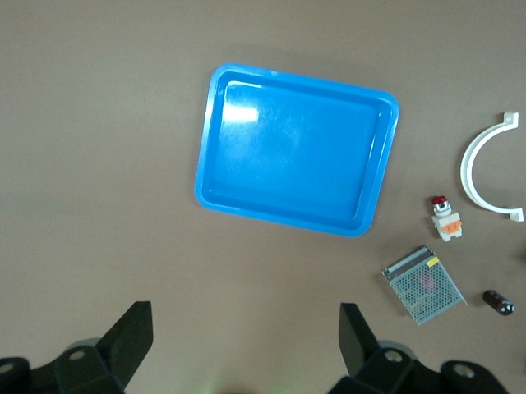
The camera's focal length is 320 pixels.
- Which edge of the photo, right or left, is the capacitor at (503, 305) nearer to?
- right
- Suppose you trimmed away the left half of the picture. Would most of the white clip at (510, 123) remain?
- yes
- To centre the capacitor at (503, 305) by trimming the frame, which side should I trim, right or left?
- left
